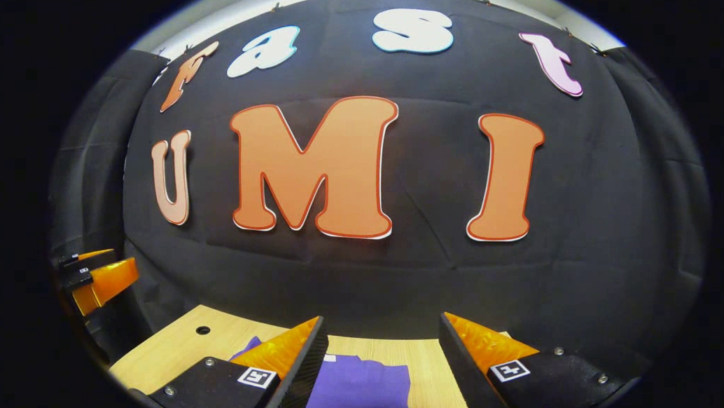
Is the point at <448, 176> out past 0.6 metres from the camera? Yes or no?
No
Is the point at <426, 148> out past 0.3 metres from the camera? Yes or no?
Yes
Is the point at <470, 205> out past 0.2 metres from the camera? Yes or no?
Yes
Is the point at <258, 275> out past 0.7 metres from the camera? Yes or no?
No
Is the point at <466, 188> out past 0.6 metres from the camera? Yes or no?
No
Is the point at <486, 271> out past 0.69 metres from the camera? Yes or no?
No
